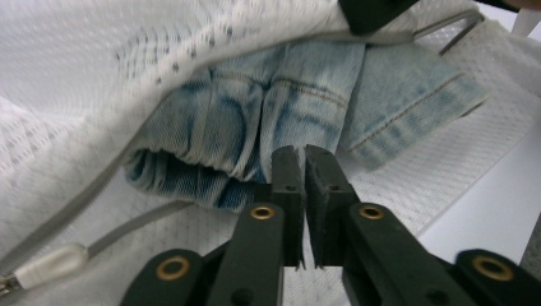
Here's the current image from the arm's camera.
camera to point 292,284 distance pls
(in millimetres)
135 millimetres

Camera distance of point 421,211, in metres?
0.159 metres

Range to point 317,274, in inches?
5.3 inches

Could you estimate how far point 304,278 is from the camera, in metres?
0.134 metres

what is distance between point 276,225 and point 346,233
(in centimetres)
1.8 centimetres

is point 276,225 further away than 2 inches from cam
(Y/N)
Y

